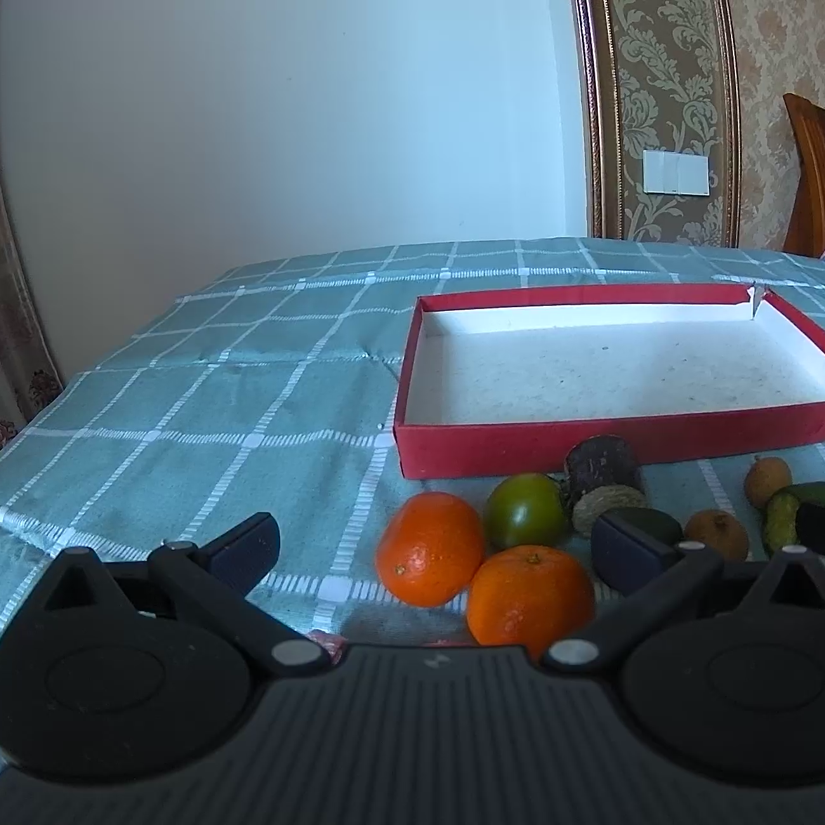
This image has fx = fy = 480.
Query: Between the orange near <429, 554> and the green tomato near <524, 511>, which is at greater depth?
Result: green tomato
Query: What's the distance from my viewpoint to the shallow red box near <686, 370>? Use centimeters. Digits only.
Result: 30.2
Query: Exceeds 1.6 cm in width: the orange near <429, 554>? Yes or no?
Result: Yes
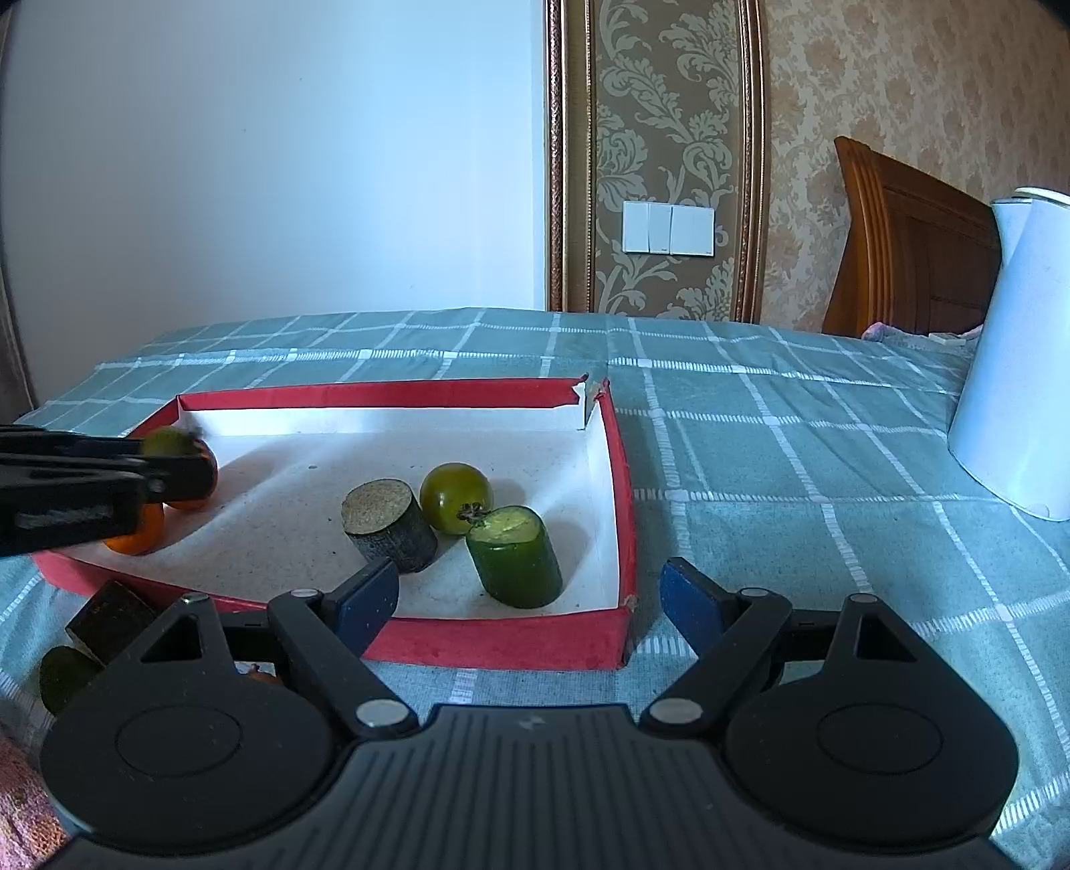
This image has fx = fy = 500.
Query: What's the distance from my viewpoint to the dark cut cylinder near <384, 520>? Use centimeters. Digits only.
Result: 19.6
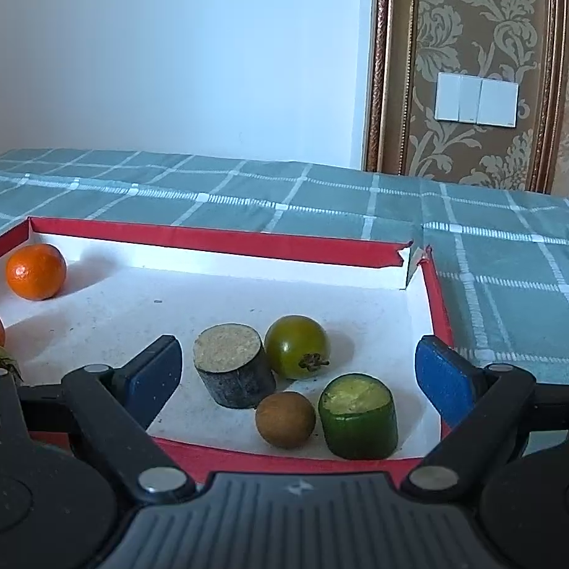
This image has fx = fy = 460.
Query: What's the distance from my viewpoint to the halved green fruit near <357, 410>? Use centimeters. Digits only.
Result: 17.9
